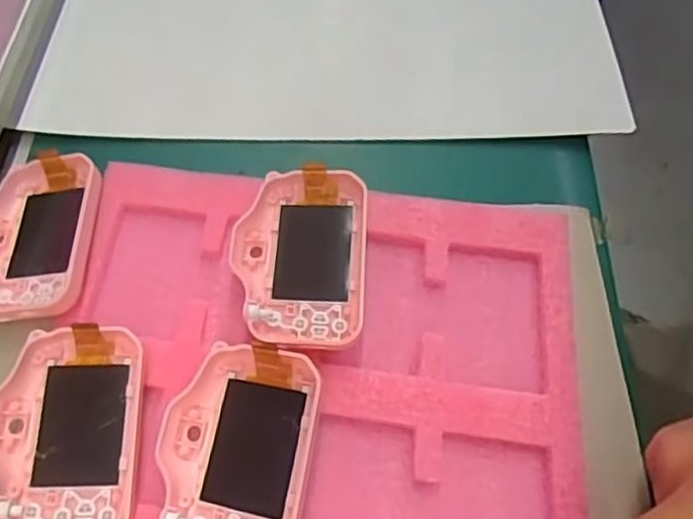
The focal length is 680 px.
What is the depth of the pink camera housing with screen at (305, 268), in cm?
31.4
